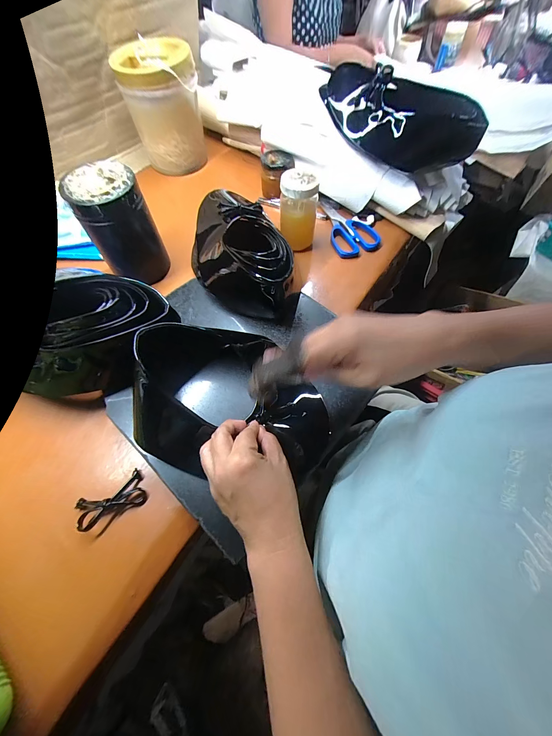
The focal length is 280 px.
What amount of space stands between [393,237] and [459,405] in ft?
1.328

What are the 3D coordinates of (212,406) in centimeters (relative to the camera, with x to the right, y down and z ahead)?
(-8.0, 4.9, 35.2)

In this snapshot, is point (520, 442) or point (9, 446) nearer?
point (520, 442)

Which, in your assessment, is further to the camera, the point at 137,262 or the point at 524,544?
the point at 137,262

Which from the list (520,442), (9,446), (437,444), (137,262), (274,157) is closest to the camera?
(520,442)

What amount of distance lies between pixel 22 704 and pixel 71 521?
0.137 metres

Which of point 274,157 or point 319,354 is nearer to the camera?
point 319,354

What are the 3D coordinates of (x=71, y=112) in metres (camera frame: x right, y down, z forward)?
(-0.379, -0.473, 0.515)

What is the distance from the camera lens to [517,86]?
1.180 metres

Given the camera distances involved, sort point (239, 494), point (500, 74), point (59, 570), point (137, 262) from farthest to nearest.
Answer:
point (500, 74)
point (137, 262)
point (59, 570)
point (239, 494)

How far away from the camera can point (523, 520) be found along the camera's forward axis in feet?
0.517

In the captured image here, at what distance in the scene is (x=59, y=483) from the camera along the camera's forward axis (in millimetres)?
330

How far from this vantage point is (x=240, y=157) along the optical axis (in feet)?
2.145

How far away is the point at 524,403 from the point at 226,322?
1.118ft

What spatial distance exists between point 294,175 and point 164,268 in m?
0.261

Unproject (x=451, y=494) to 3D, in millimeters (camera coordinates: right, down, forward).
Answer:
(123, 89, 195)

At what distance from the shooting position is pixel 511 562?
0.146 metres

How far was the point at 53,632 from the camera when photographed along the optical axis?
265mm

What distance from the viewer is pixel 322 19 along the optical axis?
912 mm

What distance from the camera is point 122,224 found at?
15.13 inches

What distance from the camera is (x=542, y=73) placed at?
115.5cm

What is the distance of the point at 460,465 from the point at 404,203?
0.489 metres

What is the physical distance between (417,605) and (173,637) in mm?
911
